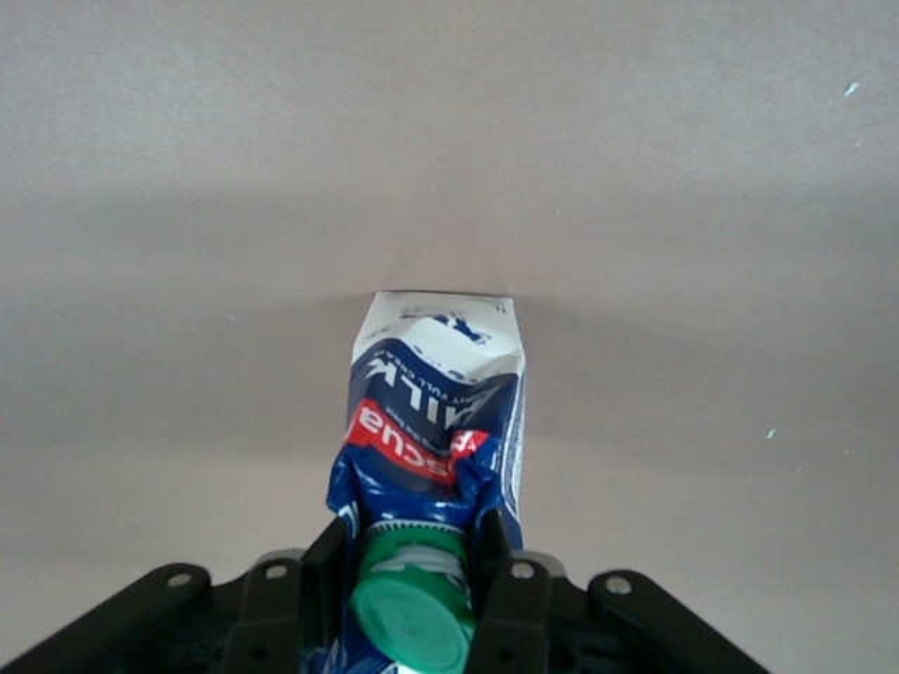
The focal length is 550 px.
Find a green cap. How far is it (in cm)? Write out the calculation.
Position in the image: (410, 611)
Edges: (350, 600), (467, 600)
Size in the image = 467 - 350 = 117 px
Actual size ≈ 2.7 cm
Distance from the camera = focal length * actual size / size in the image = 550 * 2.7 / 117 = 12.7 cm
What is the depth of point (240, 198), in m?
0.29
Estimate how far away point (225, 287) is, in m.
0.30
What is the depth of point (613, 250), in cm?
28.3
